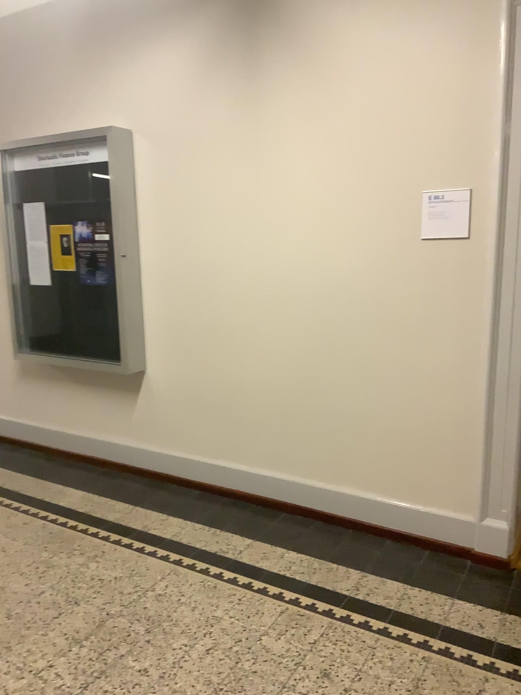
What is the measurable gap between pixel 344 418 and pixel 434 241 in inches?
40.1

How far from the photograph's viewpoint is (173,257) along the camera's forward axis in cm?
350

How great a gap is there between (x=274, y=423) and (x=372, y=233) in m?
1.20

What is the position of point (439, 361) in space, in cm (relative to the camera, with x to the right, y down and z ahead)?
(86, 10, 276)

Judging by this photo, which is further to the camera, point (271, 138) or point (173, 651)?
point (271, 138)

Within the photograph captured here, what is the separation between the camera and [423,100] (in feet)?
8.57

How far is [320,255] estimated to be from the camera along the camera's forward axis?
3002 millimetres

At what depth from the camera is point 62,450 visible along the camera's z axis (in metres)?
4.30

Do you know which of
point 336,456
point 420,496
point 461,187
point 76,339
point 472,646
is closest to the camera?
point 472,646

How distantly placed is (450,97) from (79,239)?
7.93ft

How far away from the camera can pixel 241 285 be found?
3281 mm

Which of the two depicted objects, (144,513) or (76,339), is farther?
(76,339)

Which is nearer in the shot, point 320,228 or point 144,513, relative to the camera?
point 320,228

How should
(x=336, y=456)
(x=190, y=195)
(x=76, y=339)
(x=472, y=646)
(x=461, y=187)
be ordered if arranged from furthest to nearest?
(x=76, y=339) > (x=190, y=195) > (x=336, y=456) > (x=461, y=187) > (x=472, y=646)

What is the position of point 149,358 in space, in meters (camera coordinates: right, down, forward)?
(-0.71, 0.12, 3.72)

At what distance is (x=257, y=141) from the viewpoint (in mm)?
3086

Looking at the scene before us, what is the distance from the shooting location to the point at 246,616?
2.38 m

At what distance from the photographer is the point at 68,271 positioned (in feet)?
12.8

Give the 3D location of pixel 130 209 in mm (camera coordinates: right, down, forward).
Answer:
(-803, -813, 3598)

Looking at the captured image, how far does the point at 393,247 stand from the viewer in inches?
110

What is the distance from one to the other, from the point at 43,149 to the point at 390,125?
92.6 inches

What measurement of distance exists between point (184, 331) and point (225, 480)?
945 mm

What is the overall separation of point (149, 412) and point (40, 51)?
97.8 inches
